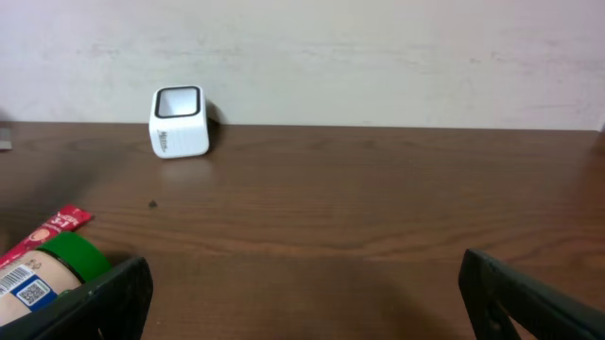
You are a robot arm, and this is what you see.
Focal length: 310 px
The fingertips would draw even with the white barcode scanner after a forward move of 387 mm.
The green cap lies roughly 234 mm from the fingertips.
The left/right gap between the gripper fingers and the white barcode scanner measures 192 mm to the left.
